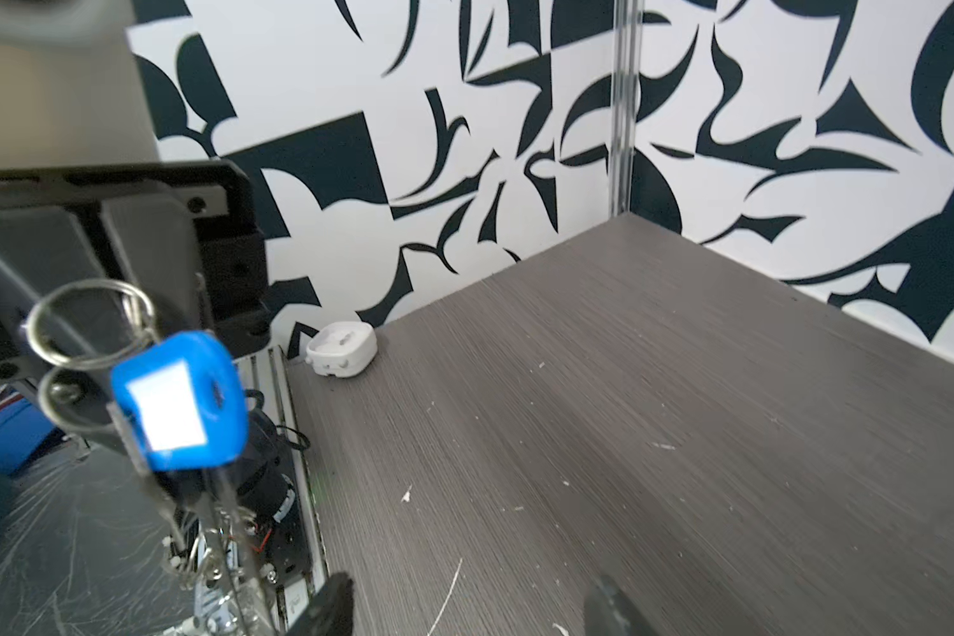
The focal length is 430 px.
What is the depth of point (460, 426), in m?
0.543
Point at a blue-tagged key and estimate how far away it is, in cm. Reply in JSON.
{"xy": [177, 389], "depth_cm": 8.8}
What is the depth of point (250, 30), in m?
0.525
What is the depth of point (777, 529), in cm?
39.2
